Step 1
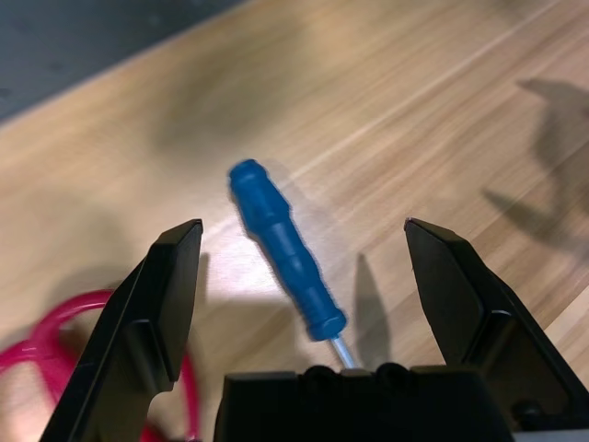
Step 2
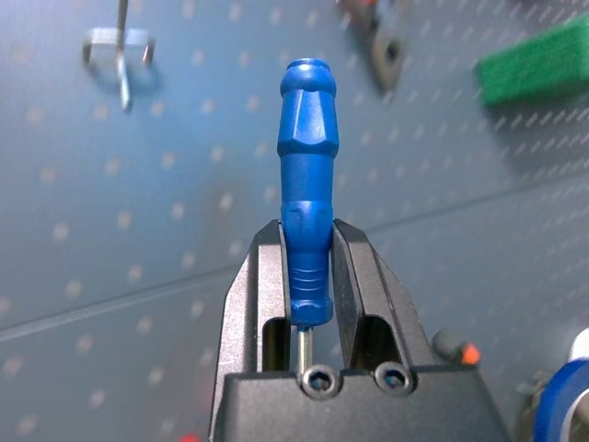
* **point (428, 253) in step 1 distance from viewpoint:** 4.4 inches
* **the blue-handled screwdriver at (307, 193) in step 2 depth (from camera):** 6.8 inches
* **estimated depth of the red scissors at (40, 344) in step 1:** 5.5 inches
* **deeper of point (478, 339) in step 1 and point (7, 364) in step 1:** point (7, 364) in step 1
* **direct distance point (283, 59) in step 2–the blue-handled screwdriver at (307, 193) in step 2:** 3.7 inches
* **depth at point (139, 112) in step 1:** 6.9 inches
